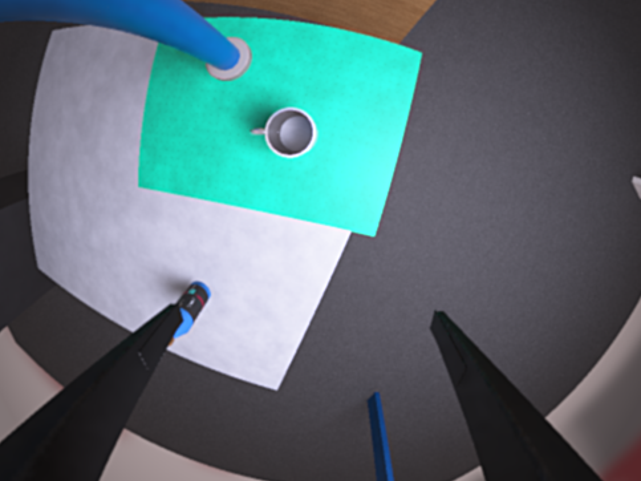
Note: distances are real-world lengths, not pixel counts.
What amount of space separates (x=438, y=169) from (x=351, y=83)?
81.7 cm

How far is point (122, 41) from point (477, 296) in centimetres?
188.5

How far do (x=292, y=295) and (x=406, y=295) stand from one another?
92.4 cm

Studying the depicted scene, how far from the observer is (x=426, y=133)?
1.014 meters

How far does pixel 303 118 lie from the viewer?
1.438 ft

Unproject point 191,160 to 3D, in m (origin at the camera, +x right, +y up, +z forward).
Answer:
(-0.264, 0.164, 0.471)

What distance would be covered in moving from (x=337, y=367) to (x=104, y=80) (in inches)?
70.39

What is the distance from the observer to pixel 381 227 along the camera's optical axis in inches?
46.67

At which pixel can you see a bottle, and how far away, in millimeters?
(191, 306), 502 millimeters

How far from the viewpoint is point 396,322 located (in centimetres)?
139.5

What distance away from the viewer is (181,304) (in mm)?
487

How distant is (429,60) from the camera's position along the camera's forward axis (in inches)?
34.80

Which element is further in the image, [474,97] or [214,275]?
[474,97]

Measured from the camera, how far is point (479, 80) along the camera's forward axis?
2.938 feet

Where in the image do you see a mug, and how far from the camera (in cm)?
(289, 132), 44.8 cm

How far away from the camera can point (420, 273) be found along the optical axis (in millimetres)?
1273

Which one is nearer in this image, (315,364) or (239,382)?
(315,364)

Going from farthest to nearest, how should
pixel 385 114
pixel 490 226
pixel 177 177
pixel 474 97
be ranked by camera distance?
pixel 490 226, pixel 474 97, pixel 177 177, pixel 385 114

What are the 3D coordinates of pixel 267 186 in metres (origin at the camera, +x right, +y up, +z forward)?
(-0.103, 0.104, 0.492)
